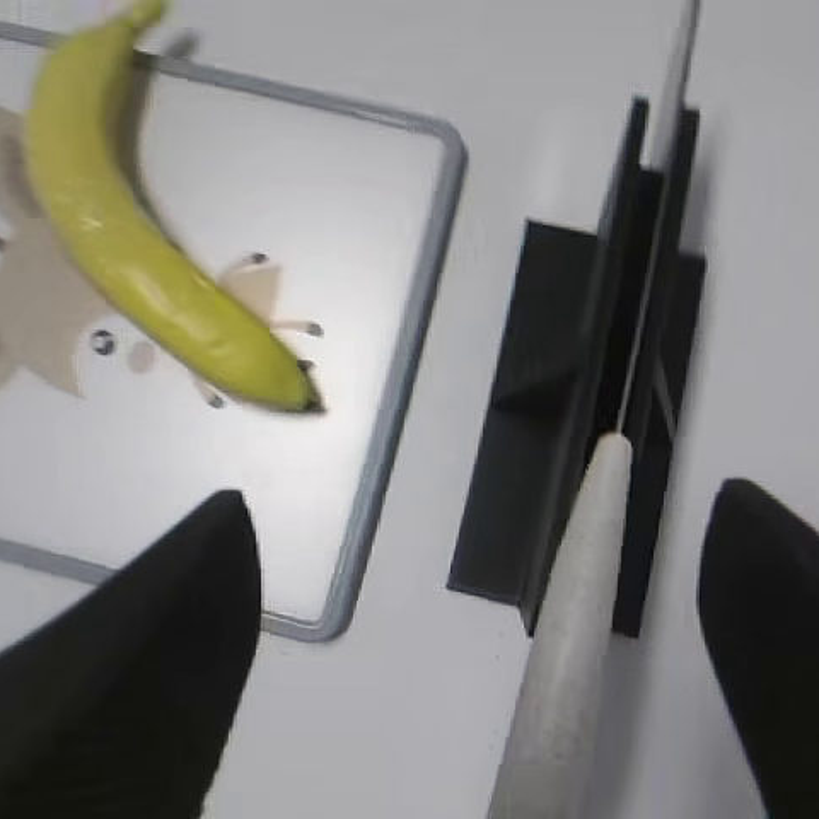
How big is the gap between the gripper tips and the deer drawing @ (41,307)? Looks like 29.6 centimeters.
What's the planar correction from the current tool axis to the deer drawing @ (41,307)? Shift 17.7 centimeters to the left and 4.4 centimeters down.
